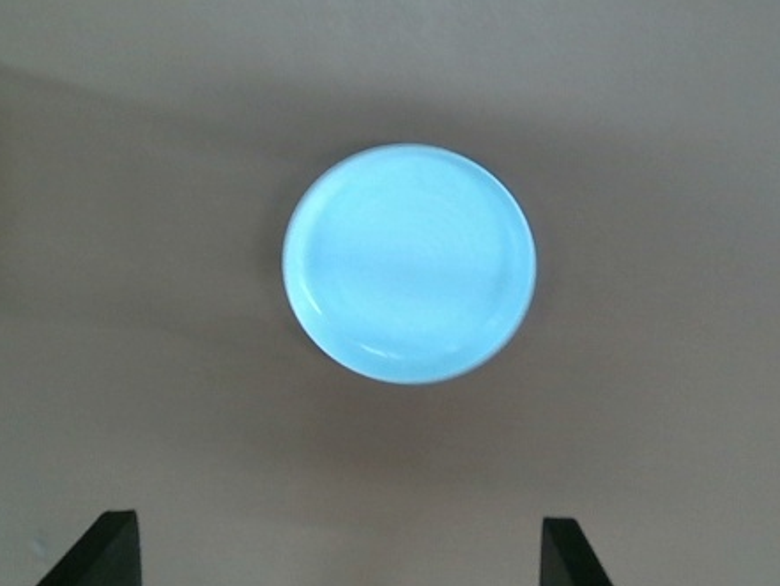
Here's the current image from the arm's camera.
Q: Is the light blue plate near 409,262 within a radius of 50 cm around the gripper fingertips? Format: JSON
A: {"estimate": true}
